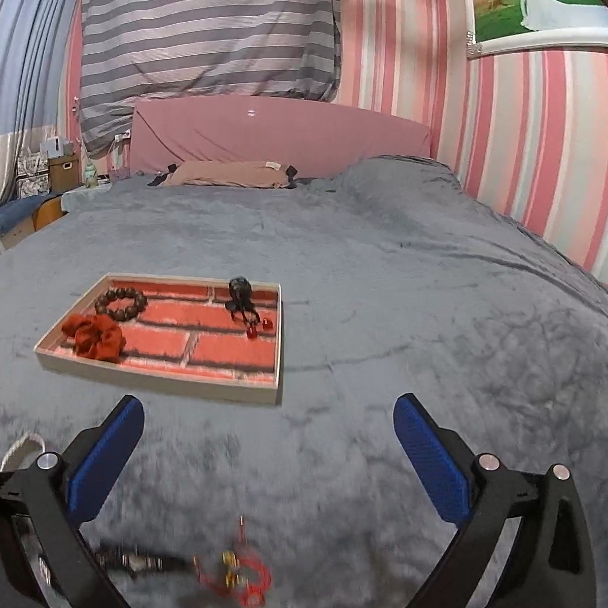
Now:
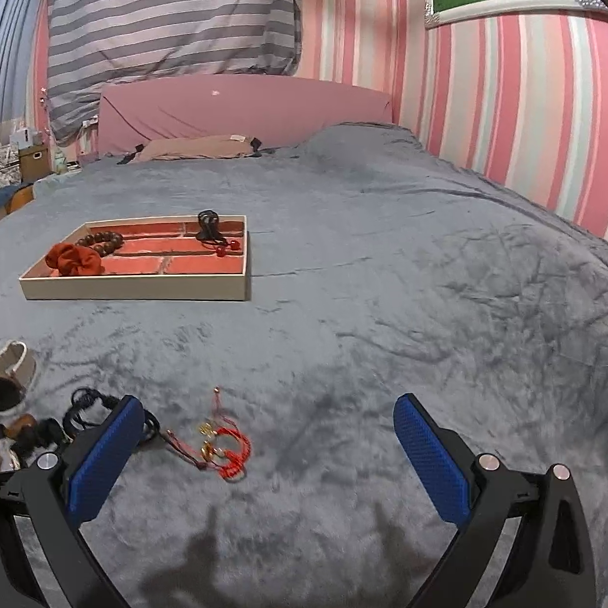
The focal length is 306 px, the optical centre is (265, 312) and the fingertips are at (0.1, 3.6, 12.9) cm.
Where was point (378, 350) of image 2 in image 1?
[406, 478]
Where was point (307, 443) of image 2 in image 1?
[323, 575]
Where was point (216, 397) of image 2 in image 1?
[241, 528]
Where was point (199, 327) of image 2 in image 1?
[226, 442]
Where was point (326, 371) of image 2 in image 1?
[351, 504]
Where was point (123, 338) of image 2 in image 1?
[146, 447]
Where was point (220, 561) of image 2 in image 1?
out of view
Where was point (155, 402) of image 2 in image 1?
[180, 530]
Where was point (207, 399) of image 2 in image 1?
[232, 529]
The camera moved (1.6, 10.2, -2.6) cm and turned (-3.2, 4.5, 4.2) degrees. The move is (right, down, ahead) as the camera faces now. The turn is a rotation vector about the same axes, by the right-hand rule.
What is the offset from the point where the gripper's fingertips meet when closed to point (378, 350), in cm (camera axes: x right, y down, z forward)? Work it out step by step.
Same point in image 1: (406, 478)
Lens distortion: too large to triangulate
Depth ~ 29.9 cm
Right of the camera ~ 11.7 cm
Down from the camera ~ 3.9 cm
Offset = (right, down, depth) - fingertips = (11.7, 3.9, 29.9) - (0.1, 3.6, 12.9) = (11.6, 0.3, 17.0) cm
Is that point where the fingertips would close? no
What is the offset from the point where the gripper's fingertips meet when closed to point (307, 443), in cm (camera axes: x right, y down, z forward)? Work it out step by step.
Same point in image 1: (323, 575)
Lens distortion: too large to triangulate
Depth ~ 21.7 cm
Right of the camera ~ 3.2 cm
Down from the camera ~ 10.0 cm
Offset = (right, down, depth) - fingertips = (3.2, 10.0, 21.7) - (0.1, 3.6, 12.9) = (3.1, 6.4, 8.8) cm
Is that point where the fingertips would close? no
